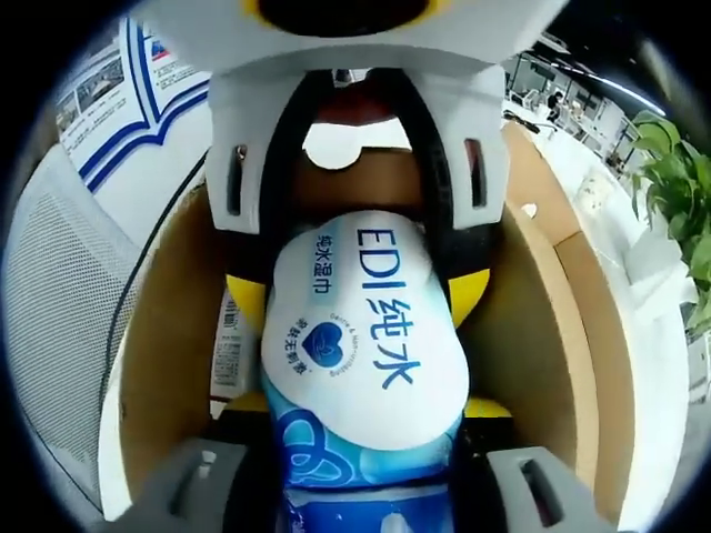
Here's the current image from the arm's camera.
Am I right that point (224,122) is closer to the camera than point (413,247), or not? yes
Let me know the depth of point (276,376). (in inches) 2.9 in
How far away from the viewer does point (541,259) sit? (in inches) 3.2 in
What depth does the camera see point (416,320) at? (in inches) 3.3 in
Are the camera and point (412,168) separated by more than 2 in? yes
